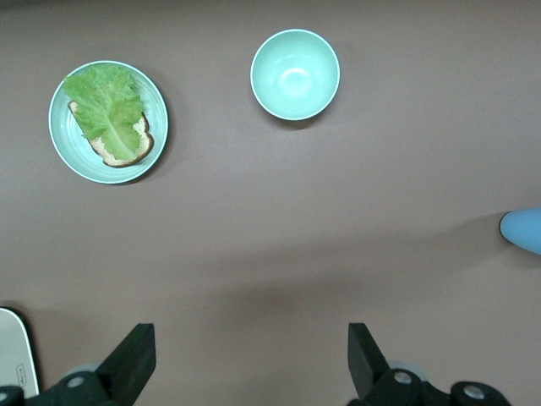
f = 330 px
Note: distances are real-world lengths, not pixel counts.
* **Euclidean distance pixel 368,138 to pixel 452,171:** 15.5 centimeters
* **depth to pixel 87,17:** 55.2 centimeters
* **true distance pixel 193,59 to pixel 181,227:** 28.7 centimeters
* **distance from camera to pixel 452,171:** 55.5 centimeters
* **distance from camera to pixel 73,245:** 58.7 centimeters
* **camera depth of pixel 181,227:** 57.8 centimeters
